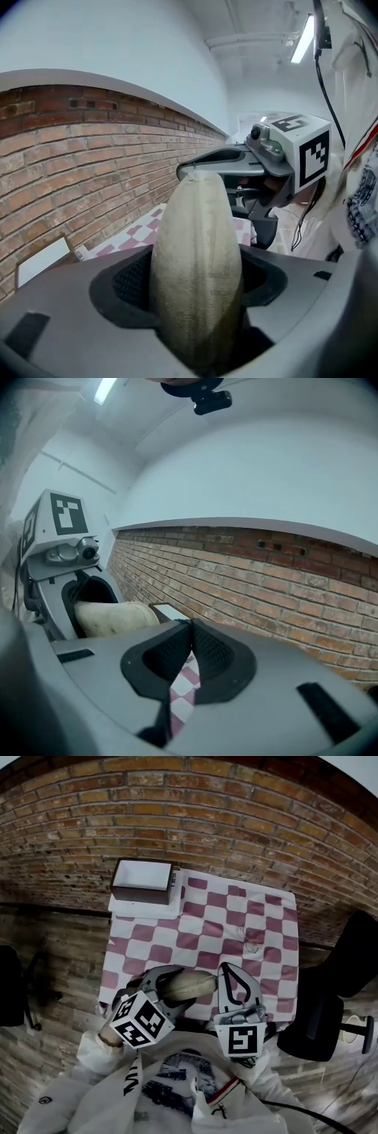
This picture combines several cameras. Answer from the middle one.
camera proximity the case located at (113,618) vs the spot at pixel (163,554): the case located at (113,618)
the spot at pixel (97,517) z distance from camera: 159 centimetres
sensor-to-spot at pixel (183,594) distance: 67 centimetres
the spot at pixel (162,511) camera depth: 81 centimetres
